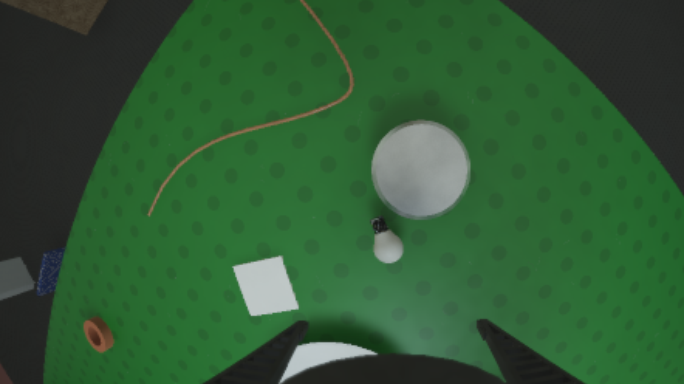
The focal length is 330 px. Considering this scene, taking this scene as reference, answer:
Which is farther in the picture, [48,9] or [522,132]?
[48,9]

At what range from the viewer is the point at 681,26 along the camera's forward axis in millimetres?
877

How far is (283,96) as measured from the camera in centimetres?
31.5

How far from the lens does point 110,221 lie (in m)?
0.37

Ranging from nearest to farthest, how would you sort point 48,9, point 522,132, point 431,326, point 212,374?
1. point 522,132
2. point 431,326
3. point 212,374
4. point 48,9

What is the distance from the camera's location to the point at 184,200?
343mm

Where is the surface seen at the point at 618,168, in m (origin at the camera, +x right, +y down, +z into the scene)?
(0.295, -0.022, 0.264)

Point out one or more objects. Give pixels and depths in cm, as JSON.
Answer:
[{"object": "can", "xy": [421, 169], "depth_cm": 26.6}, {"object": "bulb", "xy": [386, 242], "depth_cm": 28.5}, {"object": "tile", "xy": [266, 287], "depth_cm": 33.1}]

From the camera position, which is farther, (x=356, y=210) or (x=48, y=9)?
(x=48, y=9)

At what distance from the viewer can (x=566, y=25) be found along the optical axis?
1022 millimetres

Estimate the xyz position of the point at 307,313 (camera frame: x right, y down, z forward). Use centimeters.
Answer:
(-3.8, 12.7, 32.9)

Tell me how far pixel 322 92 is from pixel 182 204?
20.0cm

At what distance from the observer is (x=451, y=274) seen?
0.30 meters

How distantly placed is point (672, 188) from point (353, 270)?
396 mm

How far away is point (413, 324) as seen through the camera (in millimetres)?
312

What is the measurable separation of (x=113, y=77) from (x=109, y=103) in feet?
0.46

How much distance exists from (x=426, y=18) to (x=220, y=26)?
0.23 metres

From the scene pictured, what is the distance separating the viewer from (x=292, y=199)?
1.055 ft
